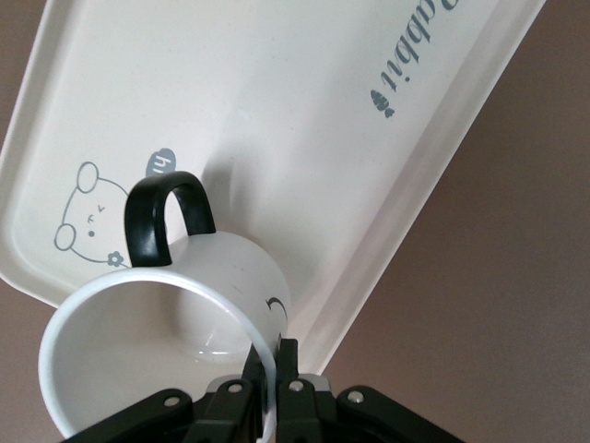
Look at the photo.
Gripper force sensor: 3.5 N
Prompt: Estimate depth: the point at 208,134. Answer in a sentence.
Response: The depth of the point at 208,134 is 20.4 centimeters.

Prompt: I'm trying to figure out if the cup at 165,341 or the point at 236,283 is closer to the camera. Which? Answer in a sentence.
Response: Depth-wise, of the cup at 165,341 and the point at 236,283, the nearer is the point at 236,283.

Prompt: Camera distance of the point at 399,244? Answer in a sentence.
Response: The point at 399,244 sits 21.1 centimeters from the camera.

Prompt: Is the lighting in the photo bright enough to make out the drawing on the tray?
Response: Yes, the light is soft but bright enough to see the drawing clearly.

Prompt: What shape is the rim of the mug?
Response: Round.

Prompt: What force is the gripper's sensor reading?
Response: The gripper force sensor reads 3.5 N.

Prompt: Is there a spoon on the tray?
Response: No, there isn't.

